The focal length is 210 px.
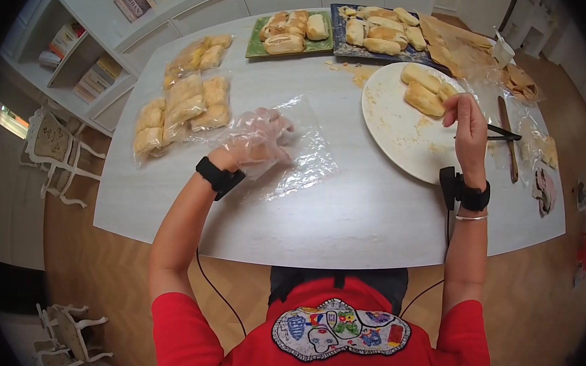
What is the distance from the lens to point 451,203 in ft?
0.93

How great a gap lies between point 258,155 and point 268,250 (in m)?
0.17

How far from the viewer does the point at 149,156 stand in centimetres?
46.2

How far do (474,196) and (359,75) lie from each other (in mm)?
361

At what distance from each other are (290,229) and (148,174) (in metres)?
0.40

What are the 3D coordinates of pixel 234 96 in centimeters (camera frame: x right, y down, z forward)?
(-14.2, -21.1, 47.1)

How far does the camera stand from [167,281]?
0.770 feet

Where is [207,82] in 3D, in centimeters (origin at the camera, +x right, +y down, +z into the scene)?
(-22.4, -26.4, 47.8)

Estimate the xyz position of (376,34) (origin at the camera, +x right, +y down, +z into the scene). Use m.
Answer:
(0.217, -0.392, 0.424)

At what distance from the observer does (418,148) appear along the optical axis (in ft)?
1.17

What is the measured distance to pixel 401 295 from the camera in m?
0.48

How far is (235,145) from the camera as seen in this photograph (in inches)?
11.40

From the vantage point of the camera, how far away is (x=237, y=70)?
502mm

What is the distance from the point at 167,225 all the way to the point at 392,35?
649mm

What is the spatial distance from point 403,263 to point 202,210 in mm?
343

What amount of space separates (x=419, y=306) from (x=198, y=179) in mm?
1256

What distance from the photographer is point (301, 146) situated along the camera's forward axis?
1.343 ft

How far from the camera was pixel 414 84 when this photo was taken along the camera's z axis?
366 millimetres
